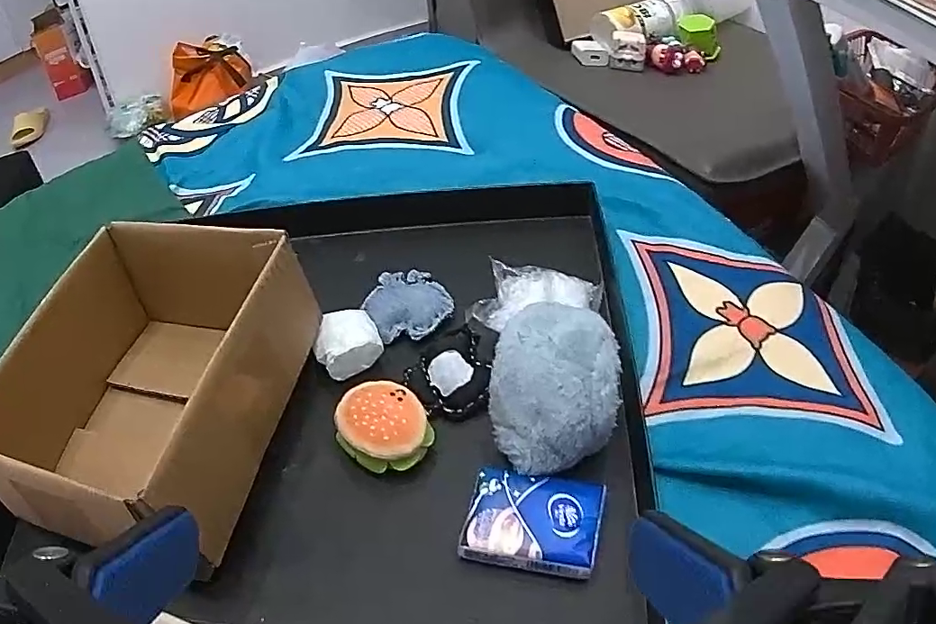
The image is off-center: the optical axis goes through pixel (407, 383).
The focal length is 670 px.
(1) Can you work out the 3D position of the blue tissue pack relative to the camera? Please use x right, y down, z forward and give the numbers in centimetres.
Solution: 6.4, 9.1, 33.7
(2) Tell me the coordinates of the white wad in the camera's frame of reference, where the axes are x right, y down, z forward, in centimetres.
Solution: -3.9, -0.5, 42.7
